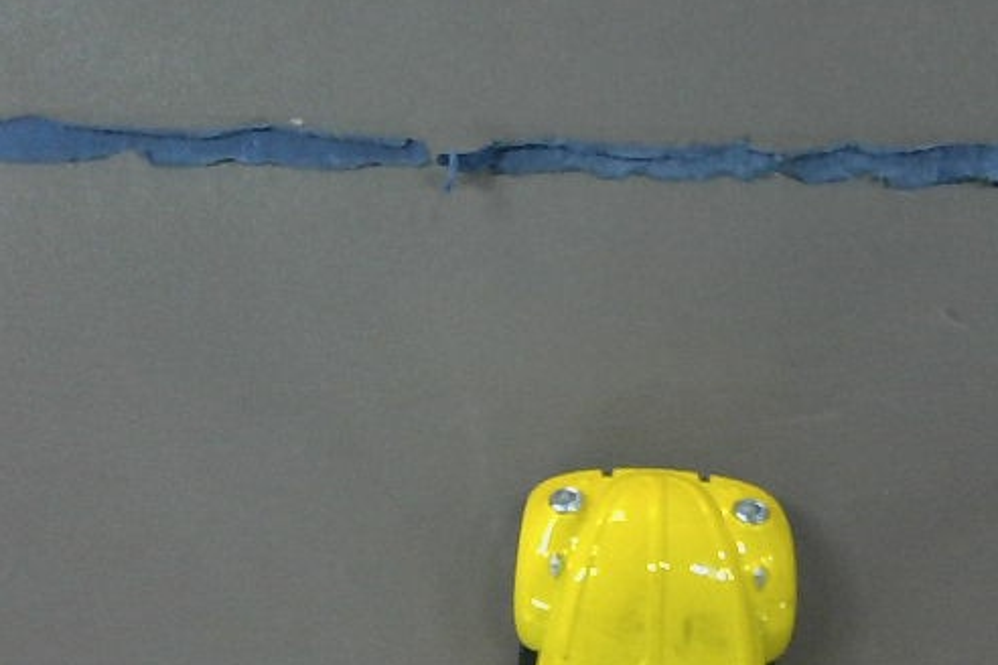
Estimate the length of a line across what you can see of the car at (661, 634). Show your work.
Real size: about 4.4 cm
Edge pixels: (516, 634), (794, 634)
Apparent size = 794 - 516 = 278 px
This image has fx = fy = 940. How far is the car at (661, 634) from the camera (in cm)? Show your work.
Depth = focal length * real size / apparent size = 940 * 4.4 / 278 = 14.9 cm
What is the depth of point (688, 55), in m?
0.180
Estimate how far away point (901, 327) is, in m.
0.176
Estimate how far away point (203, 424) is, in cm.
18.4
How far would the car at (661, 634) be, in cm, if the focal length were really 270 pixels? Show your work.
Depth = focal length * real size / apparent size = 270 * 4.4 / 278 = 4.3 cm
